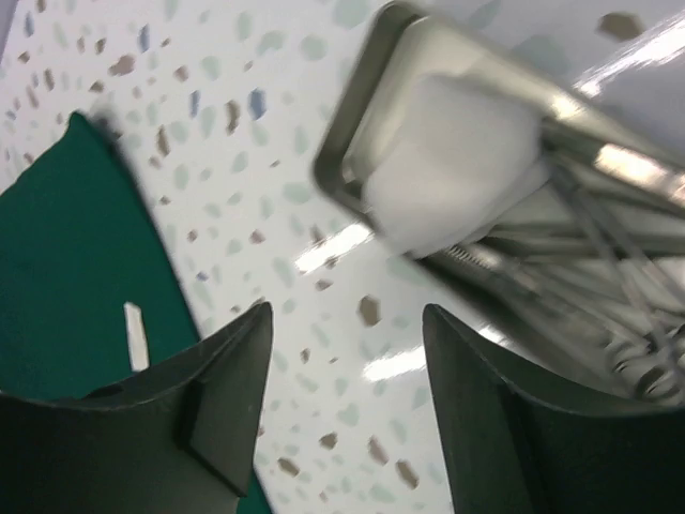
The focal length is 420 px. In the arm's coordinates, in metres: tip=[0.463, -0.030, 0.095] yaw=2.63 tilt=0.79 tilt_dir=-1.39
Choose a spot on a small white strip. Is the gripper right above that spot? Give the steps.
Small white strip: pixel (139, 356)
Where the gripper would land: (418, 269)
Gap right in the image ≈ -0.290 m
Gap up in the image ≈ -0.142 m
Image right, in the arm's axes = (cos(yaw), sin(yaw)) = (cos(2.63), sin(2.63)) = (-0.872, 0.490)
Image up, in the arm's axes = (-sin(yaw), cos(yaw)) = (-0.490, -0.872)
Move = gap right × image right + gap up × image up = -0.290 × (-0.872, 0.490) + (-0.142) × (-0.490, -0.872) = (0.322, -0.018) m
New position = tip + move = (0.463, -0.030) + (0.322, -0.018) = (0.785, -0.048) m
Distance to move = √(0.322² + (-0.018)²) = 0.323 m
Lined up (within 0.02 m)? 0.323 ≥ 0.02, so no
